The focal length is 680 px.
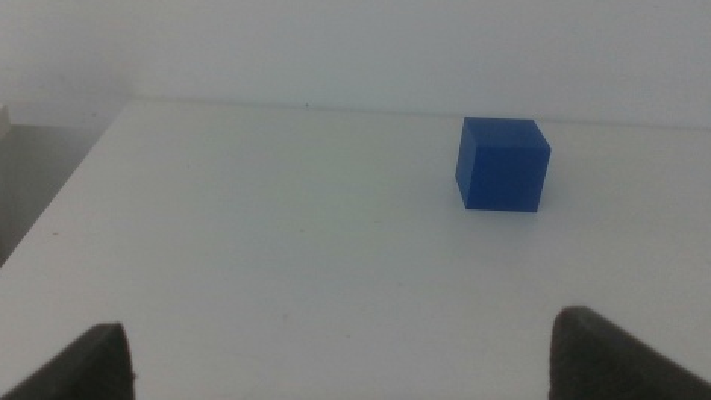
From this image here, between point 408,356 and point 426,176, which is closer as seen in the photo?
point 408,356

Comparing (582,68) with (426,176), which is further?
(582,68)

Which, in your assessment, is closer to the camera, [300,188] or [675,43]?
[300,188]

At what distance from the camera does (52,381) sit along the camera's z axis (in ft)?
0.30

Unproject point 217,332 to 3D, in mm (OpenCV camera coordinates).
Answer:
(-75, 72, 371)

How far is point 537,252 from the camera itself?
45.2cm

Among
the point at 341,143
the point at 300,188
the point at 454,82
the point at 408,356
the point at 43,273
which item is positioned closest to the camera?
the point at 408,356

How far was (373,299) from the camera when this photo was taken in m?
0.40

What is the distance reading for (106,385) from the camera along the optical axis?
0.340 ft

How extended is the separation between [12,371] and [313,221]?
20.7cm

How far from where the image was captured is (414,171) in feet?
1.78

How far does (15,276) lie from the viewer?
0.41 m

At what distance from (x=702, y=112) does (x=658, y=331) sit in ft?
1.06

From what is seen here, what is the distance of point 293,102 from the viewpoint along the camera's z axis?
64.4 cm

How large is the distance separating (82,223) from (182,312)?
0.12 m

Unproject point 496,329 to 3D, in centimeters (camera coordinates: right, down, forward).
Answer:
(7.8, 7.2, 38.4)

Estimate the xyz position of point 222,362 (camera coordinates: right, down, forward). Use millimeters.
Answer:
(-69, 84, 352)

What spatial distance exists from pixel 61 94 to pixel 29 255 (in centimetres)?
27.3

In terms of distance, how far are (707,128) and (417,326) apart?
1.340ft

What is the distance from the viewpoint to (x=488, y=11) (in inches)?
23.31

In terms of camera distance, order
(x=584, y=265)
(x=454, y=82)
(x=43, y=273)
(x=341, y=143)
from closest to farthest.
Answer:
(x=43, y=273) → (x=584, y=265) → (x=341, y=143) → (x=454, y=82)

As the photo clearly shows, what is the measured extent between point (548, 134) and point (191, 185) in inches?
12.43

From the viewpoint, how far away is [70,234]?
1.467 feet
